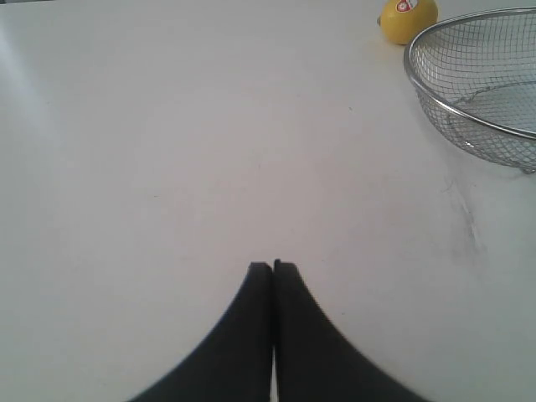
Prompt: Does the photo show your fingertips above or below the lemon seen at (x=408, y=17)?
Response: below

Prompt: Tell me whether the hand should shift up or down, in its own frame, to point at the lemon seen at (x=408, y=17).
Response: up

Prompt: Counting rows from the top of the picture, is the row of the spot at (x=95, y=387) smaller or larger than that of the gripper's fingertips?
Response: larger

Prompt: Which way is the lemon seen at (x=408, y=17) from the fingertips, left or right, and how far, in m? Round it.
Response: 0.15 m right

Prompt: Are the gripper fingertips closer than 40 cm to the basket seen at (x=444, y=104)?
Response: yep

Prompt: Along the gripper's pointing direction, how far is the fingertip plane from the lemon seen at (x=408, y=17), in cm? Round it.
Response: 39 cm

